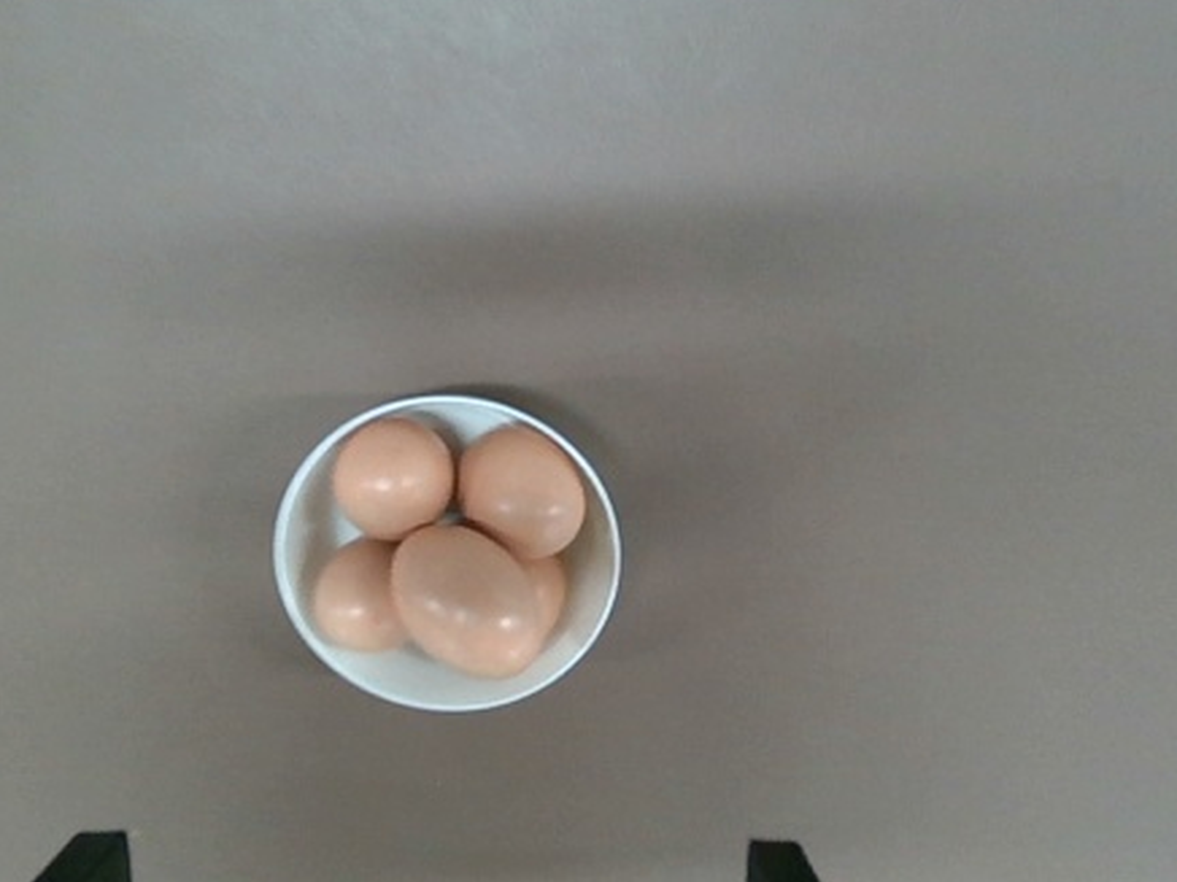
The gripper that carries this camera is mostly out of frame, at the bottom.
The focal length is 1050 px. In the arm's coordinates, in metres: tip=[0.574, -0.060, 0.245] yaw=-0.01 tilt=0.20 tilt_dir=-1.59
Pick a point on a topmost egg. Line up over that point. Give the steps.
Topmost egg: pixel (519, 484)
Going straight down, the gripper lands at: (479, 474)
Gap right in the image: about 0.013 m
Gap up in the image: about -0.003 m
Image right, in the arm's axes = (cos(yaw), sin(yaw)) = (cos(-0.01), sin(-0.01)) = (1.000, -0.010)
Image up, in the arm's axes = (-sin(yaw), cos(yaw)) = (0.010, 1.000)
Move = gap right * image right + gap up * image up = 0.013 * (1.000, -0.010) + (-0.003) * (0.010, 1.000) = (0.013, -0.003) m
New position = tip + move = (0.574, -0.060) + (0.013, -0.003) = (0.587, -0.063) m
Length of the move = sqrt(0.013^2 + (-0.003)^2) = 0.013 m
Lined up to begin with (within 0.02 m)? 0.013 < 0.02, so yes
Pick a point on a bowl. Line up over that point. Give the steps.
Bowl: pixel (406, 678)
Going straight down, the gripper lands at: (479, 474)
Gap right in the image: about -0.029 m
Gap up in the image: about -0.083 m
Image right, in the arm's axes = (cos(yaw), sin(yaw)) = (cos(-0.01), sin(-0.01)) = (1.000, -0.010)
Image up, in the arm's axes = (-sin(yaw), cos(yaw)) = (0.010, 1.000)
Move = gap right * image right + gap up * image up = -0.029 * (1.000, -0.010) + (-0.083) * (0.010, 1.000) = (-0.030, -0.083) m
New position = tip + move = (0.574, -0.060) + (-0.030, -0.083) = (0.544, -0.143) m
Length of the move = sqrt((-0.030)^2 + (-0.083)^2) = 0.088 m
Lined up to begin with (within 0.02 m)? 0.088 >= 0.02, so no
